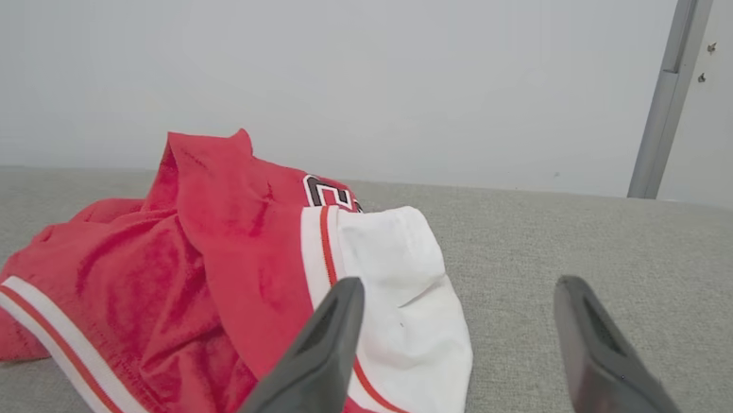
Depth-wise, the spot at pixel (461, 243) or the spot at pixel (247, 261): which comes first? Use a full sentence.
Of the spot at pixel (461, 243) and the spot at pixel (247, 261), the lower depth value goes to the spot at pixel (247, 261).
Check whether the spot at pixel (674, 234) lies at a greater depth than the spot at pixel (26, 123). Answer yes or no.
No.
How far from the camera would you say the spot at pixel (170, 283) is? No need to be exact. Use a full sentence.
The distance between the lens and the spot at pixel (170, 283) is 245 mm.
Q: distance between the spot at pixel (461, 243) and the spot at pixel (247, 261)? No need to be exact. Use a full sentence.
distance from the spot at pixel (461, 243) to the spot at pixel (247, 261) is roughly 168 mm
Is it the spot at pixel (416, 142) or the spot at pixel (403, 256) that's farther from the camera? Use a full sentence.
Of the pair the spot at pixel (416, 142) and the spot at pixel (403, 256), the one farther out is the spot at pixel (416, 142).
Calculate the distance from the spot at pixel (403, 256) to the spot at pixel (416, 142). No need to be exact. Use a full sentence.
The spot at pixel (403, 256) and the spot at pixel (416, 142) sit about 372 mm from each other.
Estimate, in the real 3D scene, the distance from the spot at pixel (26, 123) to the spot at pixel (170, 283). No need to be exact. Use a full sentence.
The spot at pixel (26, 123) and the spot at pixel (170, 283) sit about 576 mm from each other.
